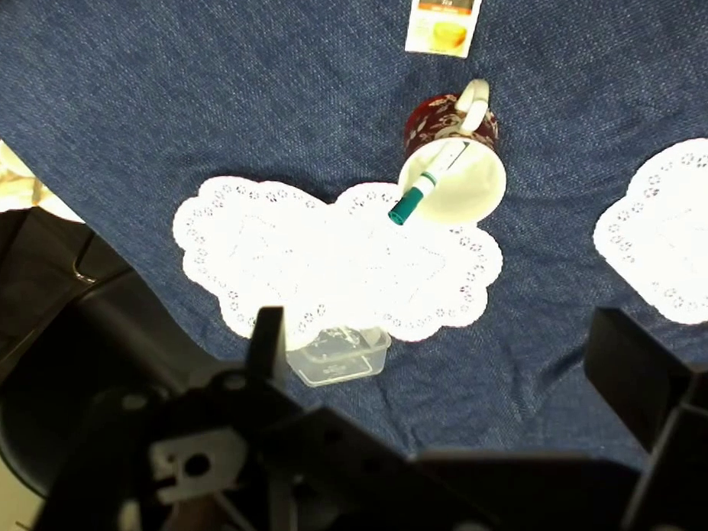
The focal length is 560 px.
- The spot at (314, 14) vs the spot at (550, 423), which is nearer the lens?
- the spot at (314, 14)
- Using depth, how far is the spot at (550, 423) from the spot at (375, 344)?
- ~316 mm
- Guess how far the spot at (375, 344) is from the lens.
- ~756 mm
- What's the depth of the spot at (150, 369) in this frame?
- ~1285 mm
